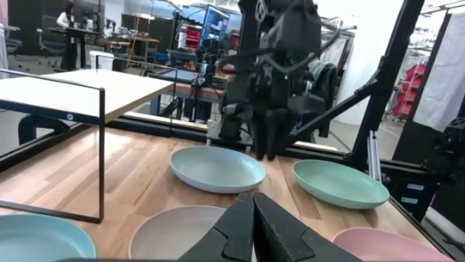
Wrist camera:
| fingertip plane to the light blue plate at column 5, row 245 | 16.0 centimetres |
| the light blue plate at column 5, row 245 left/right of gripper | left |
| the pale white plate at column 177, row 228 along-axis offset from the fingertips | 24.1 centimetres |
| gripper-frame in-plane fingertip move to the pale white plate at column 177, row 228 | 8.5 centimetres to the left, 17.5 centimetres down |
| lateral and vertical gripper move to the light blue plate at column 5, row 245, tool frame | 26.3 centimetres to the left, 14.4 centimetres down |
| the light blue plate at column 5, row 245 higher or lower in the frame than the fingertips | lower |
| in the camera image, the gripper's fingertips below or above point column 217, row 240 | above |
